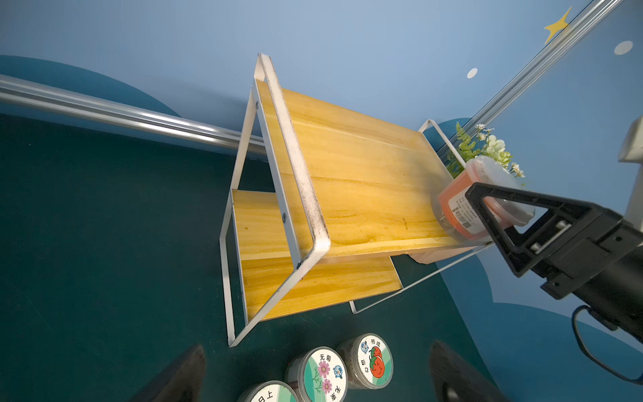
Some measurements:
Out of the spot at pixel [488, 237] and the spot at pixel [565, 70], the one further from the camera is the spot at pixel [565, 70].
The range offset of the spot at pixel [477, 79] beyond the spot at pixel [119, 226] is 19 cm.
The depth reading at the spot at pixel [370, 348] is 41 cm.
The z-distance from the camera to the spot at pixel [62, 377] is 29 cm.
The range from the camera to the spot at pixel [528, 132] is 60 cm.
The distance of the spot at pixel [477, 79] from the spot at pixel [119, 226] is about 87 cm.
